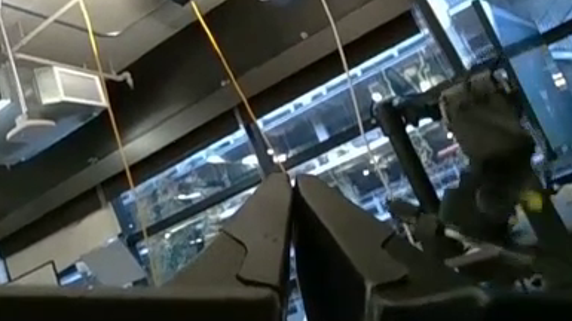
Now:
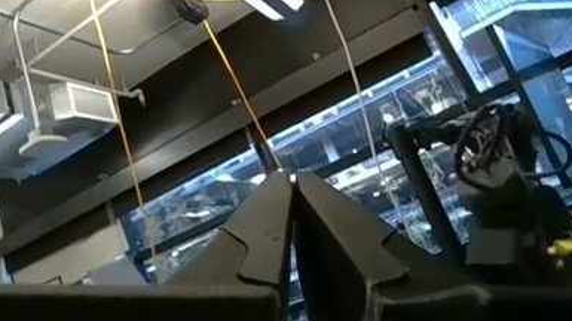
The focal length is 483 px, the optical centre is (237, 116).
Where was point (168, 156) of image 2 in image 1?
[158, 139]
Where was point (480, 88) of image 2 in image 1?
[467, 65]
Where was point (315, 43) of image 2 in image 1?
[303, 23]
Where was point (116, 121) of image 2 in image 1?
[105, 104]
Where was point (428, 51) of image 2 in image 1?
[416, 29]
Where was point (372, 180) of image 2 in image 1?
[361, 159]
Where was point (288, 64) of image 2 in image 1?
[277, 44]
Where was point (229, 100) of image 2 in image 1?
[218, 81]
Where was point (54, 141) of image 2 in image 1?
[42, 126]
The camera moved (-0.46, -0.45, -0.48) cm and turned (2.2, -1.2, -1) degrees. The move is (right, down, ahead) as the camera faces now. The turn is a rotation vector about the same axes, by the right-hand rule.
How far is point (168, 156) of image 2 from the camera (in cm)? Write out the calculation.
In image 1: (158, 139)
Lens distortion: small
Without the rotation = (158, 139) rotated by (-2.2, 1.2, 1) degrees = (168, 156)
Disparity in x = 168 - 168 = 0 px, too small to triangulate
Estimated depth ≈ 346.0 cm
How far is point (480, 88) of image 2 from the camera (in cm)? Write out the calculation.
In image 1: (467, 65)
Lens distortion: small
Without the rotation = (467, 65) rotated by (-2.2, 1.2, 1) degrees = (479, 87)
Disparity in x = 479 - 480 = -1 px, too small to triangulate
Estimated depth ≈ 272.3 cm
